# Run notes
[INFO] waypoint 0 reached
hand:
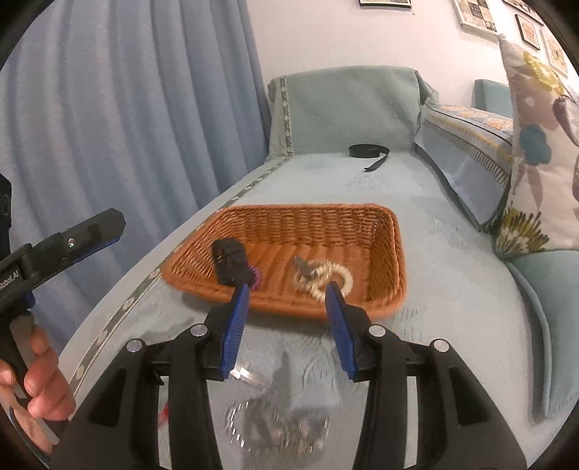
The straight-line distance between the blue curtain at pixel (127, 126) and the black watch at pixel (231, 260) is 57.3 centimetres.
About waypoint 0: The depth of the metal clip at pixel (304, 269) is 26.5 centimetres.
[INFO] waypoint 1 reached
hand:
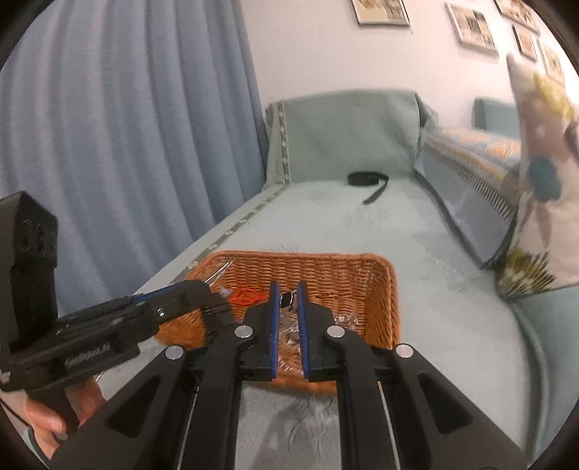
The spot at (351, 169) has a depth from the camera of 97.5 centimetres.
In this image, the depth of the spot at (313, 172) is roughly 104.1 centimetres.
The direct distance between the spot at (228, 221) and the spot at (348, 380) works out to 71.6 centimetres.
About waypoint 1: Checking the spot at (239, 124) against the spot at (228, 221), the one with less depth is the spot at (228, 221).
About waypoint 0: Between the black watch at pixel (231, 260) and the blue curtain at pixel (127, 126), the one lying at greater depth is the blue curtain.
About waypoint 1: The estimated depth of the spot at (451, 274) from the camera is 31.0 centimetres.
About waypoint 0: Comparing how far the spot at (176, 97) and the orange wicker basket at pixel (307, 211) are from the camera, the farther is the spot at (176, 97).
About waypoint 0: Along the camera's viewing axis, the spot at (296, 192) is 58.5 centimetres out.
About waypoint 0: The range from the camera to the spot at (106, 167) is 40.9 centimetres.
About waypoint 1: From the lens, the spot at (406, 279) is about 32.2 centimetres away.
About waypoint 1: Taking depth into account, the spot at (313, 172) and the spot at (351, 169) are 18.4 centimetres apart.
